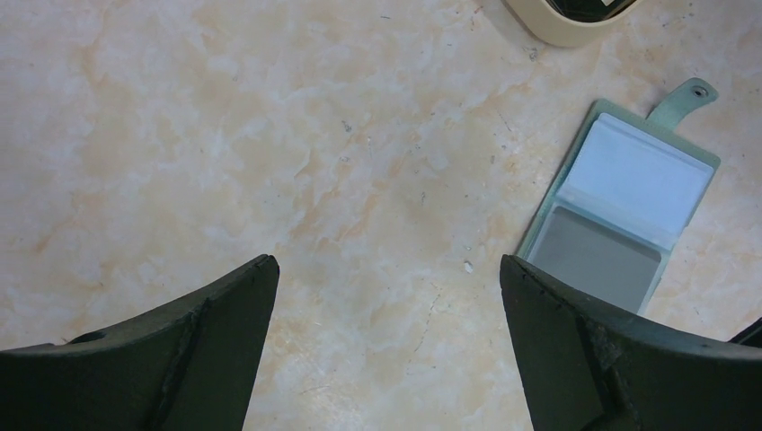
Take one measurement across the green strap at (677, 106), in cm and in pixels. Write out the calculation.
Actual size ≈ 4.4 cm
Edges: (654, 123), (708, 84)
Size in the image = √((708 - 654)² + (123 - 84)²) = 67 px
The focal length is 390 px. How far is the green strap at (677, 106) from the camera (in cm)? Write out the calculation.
Depth = focal length · actual size / size in the image = 390 · 4.4 / 67 = 25.6 cm
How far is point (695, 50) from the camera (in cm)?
29.2
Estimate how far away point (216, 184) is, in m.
0.311
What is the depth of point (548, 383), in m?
0.104
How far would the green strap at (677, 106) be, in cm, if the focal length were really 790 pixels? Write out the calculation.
Depth = focal length · actual size / size in the image = 790 · 4.4 / 67 = 51.9 cm
